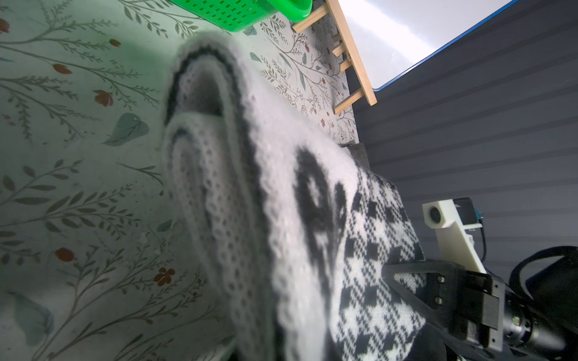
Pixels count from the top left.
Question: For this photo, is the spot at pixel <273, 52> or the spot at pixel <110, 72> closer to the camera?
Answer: The spot at pixel <110, 72>

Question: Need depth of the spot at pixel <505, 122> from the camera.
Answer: Approx. 0.449 m

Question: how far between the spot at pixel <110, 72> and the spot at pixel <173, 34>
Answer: Approx. 0.076 m

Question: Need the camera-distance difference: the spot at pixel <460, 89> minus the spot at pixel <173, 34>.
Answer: Approx. 0.288 m

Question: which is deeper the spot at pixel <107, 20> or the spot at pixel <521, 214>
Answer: The spot at pixel <521, 214>

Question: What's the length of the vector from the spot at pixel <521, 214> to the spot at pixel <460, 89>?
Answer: Approx. 0.299 m

